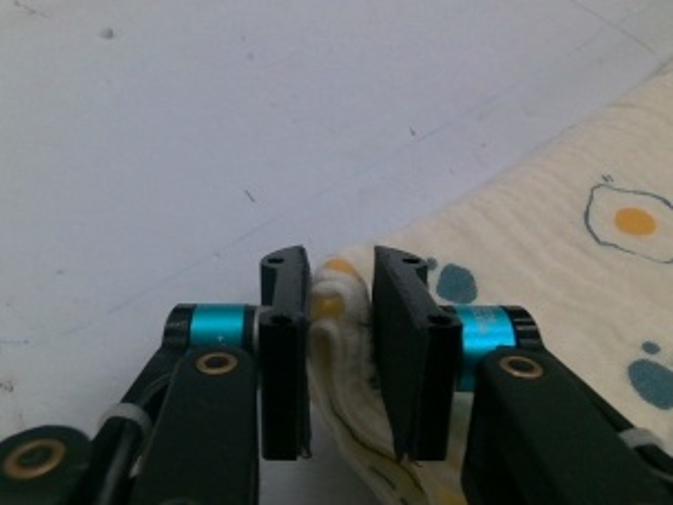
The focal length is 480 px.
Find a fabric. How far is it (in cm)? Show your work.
Position in the image: (607, 238)
Edges: (515, 168), (672, 425)
Size in pixels = √((672 − 515)² + (425 − 168)²) = 301 px
Actual size ≈ 7.7 cm
Depth = focal length × actual size / size in pixels = 480 × 7.7 / 301 = 12.3 cm
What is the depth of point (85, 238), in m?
0.14
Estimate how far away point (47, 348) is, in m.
0.12
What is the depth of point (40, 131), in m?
0.17
